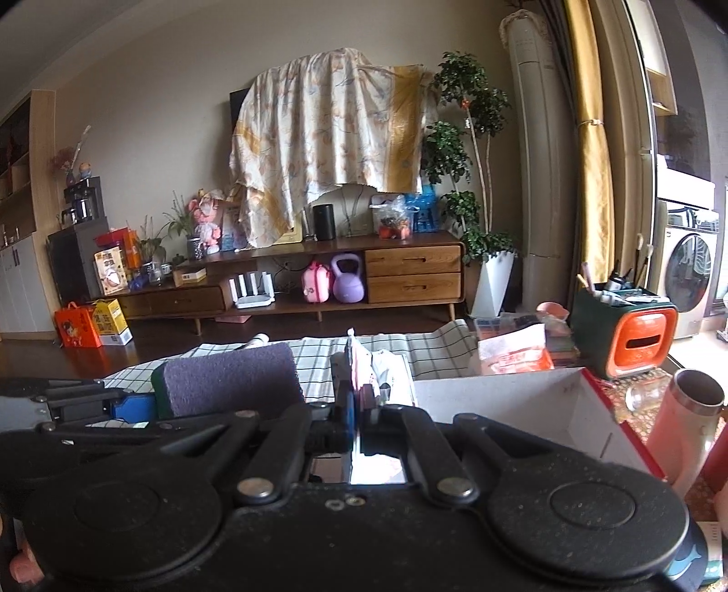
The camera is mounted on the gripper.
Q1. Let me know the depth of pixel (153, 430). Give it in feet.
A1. 0.4

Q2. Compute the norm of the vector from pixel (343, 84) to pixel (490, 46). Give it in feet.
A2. 3.1

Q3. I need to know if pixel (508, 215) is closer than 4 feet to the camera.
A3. No

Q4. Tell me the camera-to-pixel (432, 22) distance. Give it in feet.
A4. 4.7

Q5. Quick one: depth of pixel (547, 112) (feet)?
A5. 4.2

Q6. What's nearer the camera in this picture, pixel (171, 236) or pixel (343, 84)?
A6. pixel (343, 84)

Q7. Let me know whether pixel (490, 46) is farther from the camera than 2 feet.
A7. Yes

